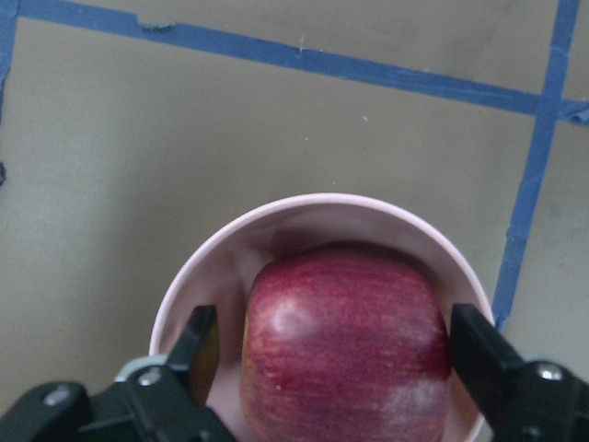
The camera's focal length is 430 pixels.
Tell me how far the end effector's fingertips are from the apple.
~0.026 m.
